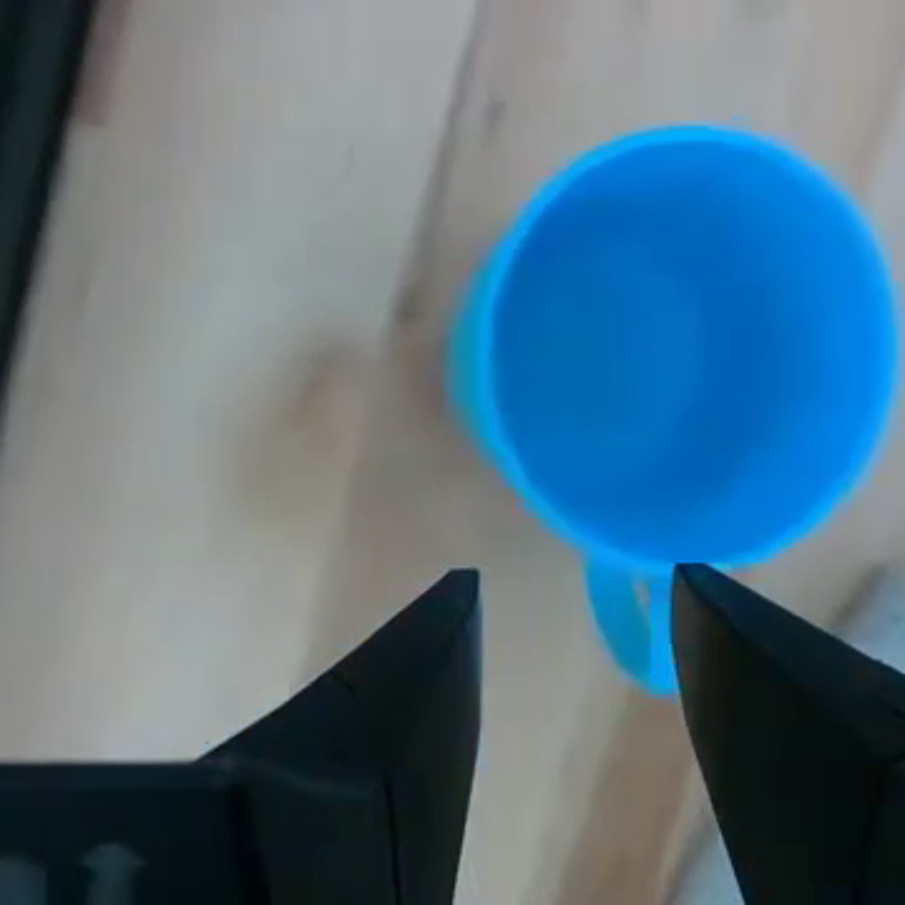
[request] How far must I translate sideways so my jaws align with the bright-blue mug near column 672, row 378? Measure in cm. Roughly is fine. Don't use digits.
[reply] Four centimetres to the right.
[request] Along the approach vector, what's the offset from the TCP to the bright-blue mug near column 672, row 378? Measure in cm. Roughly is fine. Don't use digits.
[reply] Fifteen centimetres.
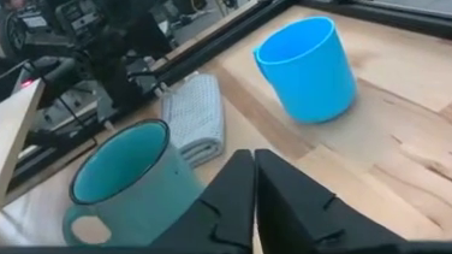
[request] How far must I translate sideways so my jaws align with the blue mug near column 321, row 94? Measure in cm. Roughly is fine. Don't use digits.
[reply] Ten centimetres to the right.
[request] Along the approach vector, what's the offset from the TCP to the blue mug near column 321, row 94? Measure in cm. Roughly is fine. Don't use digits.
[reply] Twenty-eight centimetres.
